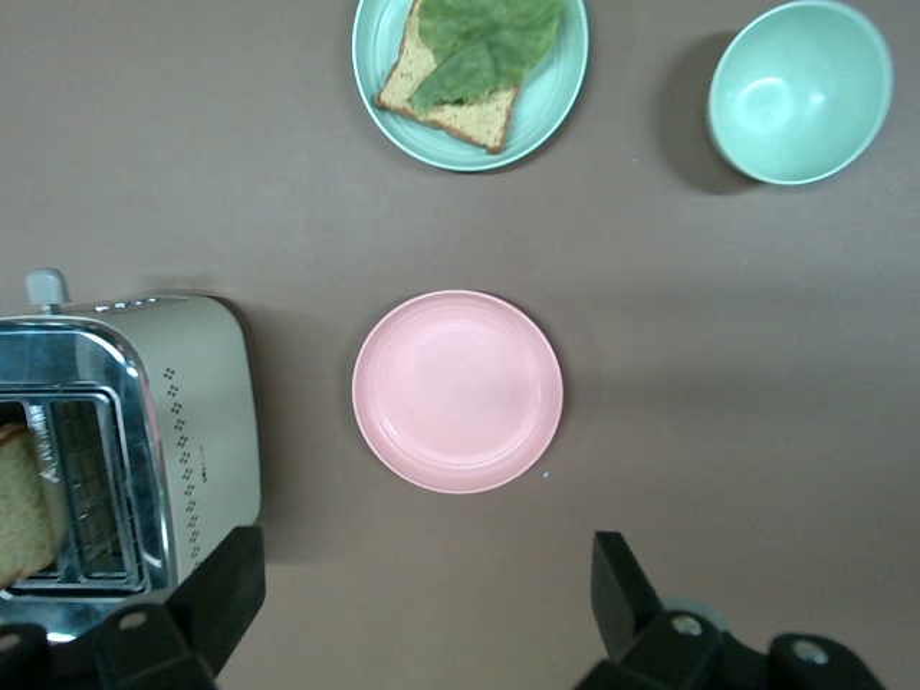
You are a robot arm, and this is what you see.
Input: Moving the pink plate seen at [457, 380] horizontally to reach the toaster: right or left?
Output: Left
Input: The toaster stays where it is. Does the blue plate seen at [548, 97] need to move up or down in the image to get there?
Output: Down
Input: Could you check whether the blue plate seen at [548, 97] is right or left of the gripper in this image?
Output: Right
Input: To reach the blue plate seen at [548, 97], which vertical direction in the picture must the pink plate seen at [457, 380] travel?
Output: Up
